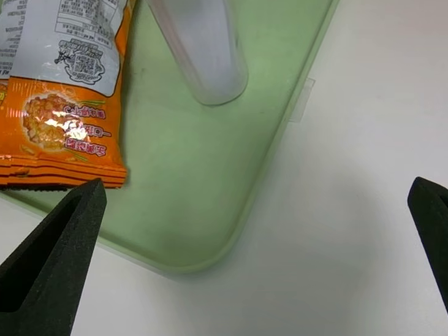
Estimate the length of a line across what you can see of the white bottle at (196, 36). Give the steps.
Real size ≈ 3.4 cm
Opposite edges: (170, 49), (233, 19)
Apparent size = √((233 − 170)² + (49 − 19)²) = 70 px
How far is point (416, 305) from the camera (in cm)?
19.4
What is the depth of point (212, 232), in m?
0.225
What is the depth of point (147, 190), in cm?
24.1
